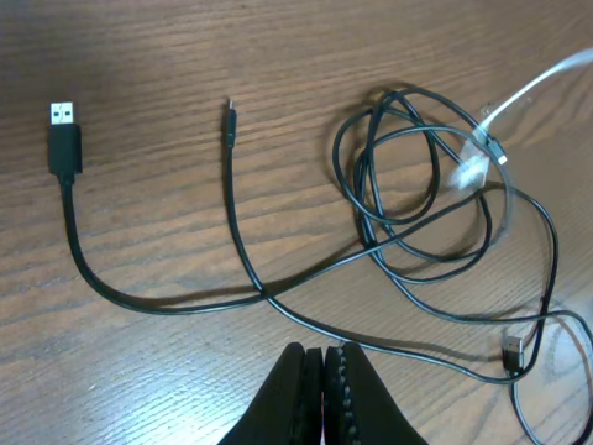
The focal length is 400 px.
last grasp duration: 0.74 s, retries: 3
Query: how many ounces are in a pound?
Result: 16 ounces
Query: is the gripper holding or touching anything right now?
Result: no, it doesn't look like the gripper is holding anything.
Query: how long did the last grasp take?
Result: 0.74 s
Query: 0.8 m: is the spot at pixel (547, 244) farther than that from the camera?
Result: no
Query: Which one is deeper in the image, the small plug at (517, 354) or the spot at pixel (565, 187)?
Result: the spot at pixel (565, 187)
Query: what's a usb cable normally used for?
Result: charging devices or transferring data
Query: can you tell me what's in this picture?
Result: some thin black cables with plugs on their ends are lying loosely coiled on a brown wooden surface, with the dark tips of a gripper at the bottom.
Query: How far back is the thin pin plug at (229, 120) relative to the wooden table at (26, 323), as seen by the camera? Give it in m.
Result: 0.051 m
